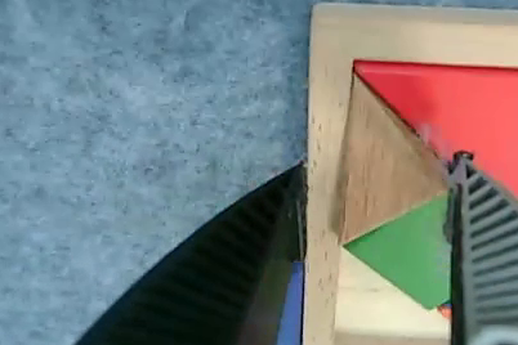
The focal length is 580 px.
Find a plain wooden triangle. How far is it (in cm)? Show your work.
Position in the image: (392, 174)
Edges: (343, 159), (438, 159)
Span in the image = 438 - 343 = 95 px
Actual span ≈ 2.2 cm
Distance from the camera = focal length × actual span / span in the image = 580 × 2.2 / 95 = 13.4 cm
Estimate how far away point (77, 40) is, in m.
0.13
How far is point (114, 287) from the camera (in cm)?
17.6
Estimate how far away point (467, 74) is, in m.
0.12
